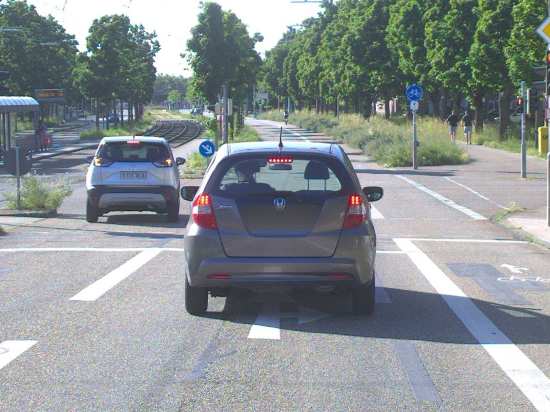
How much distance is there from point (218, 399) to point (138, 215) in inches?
905

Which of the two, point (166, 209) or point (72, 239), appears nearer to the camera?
point (72, 239)

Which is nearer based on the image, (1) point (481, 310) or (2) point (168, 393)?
(2) point (168, 393)

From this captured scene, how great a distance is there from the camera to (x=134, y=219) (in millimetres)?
30839

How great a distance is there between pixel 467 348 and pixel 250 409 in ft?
11.0

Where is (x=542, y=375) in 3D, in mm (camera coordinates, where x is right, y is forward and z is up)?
(1763, 10805, -1118)

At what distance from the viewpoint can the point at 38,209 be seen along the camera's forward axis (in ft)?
107

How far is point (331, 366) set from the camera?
11285 millimetres

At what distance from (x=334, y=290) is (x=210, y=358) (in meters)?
2.54

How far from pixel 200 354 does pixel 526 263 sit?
10.1 metres

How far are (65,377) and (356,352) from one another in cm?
232

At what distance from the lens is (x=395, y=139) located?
3022 inches

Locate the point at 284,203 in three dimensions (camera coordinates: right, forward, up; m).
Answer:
(0.08, 13.83, 0.02)

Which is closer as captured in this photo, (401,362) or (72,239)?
(401,362)

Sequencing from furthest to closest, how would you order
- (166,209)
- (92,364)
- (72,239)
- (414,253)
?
(166,209) → (72,239) → (414,253) → (92,364)

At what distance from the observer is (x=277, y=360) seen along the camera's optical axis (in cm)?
1140

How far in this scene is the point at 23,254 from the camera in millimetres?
21862

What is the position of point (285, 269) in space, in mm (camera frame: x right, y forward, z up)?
(84, 13741, -527)

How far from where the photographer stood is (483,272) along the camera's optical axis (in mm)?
19090

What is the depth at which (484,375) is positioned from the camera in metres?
10.9

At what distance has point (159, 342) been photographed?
1247 cm

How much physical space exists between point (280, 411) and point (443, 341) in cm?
358

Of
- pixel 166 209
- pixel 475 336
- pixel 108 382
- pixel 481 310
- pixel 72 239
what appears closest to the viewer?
pixel 108 382
